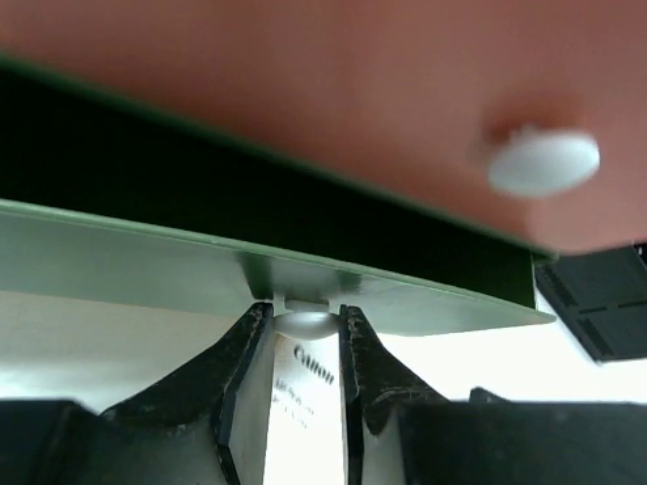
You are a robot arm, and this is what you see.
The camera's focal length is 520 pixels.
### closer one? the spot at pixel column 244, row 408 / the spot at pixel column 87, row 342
The spot at pixel column 244, row 408

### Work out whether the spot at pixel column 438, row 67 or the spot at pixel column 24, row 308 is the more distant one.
The spot at pixel column 24, row 308

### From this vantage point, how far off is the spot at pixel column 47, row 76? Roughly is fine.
3 inches

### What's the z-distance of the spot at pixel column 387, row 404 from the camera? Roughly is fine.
3 inches

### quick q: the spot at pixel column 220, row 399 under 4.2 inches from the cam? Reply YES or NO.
YES

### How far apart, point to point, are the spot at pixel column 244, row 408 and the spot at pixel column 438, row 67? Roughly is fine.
3 inches

